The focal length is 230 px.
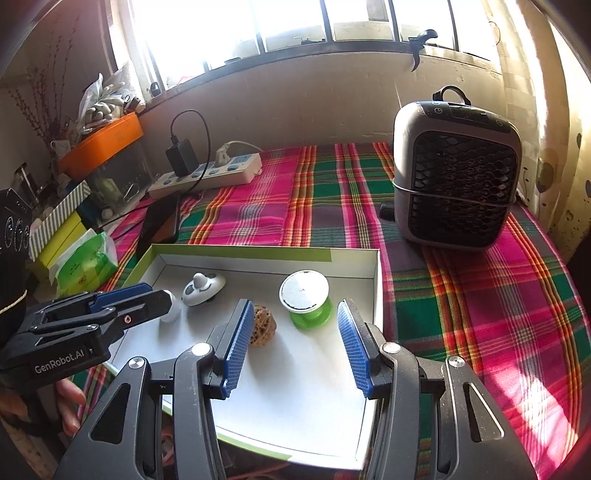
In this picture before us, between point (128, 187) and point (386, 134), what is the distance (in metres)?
0.637

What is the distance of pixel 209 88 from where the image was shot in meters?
0.394

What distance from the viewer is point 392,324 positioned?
15.3 centimetres

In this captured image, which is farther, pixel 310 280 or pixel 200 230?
pixel 200 230

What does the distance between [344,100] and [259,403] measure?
1.622 feet

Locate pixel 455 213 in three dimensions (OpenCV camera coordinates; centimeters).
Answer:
(13.3, -2.9, 15.2)

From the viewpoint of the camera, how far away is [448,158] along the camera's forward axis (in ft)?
0.424

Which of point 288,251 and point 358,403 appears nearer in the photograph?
point 358,403

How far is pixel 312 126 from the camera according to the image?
435 millimetres

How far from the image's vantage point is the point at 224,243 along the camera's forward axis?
10.17 inches

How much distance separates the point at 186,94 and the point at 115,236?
359 millimetres

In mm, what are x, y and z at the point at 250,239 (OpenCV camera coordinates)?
(-49, -9, 254)

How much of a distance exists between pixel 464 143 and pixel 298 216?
19.5cm

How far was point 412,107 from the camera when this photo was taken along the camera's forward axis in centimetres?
12.9

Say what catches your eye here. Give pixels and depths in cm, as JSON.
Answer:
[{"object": "green spool", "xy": [306, 304], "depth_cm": 14.4}]

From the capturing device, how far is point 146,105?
1.389 ft

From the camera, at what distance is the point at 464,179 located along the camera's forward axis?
132 millimetres

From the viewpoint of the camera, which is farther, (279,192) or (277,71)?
(277,71)
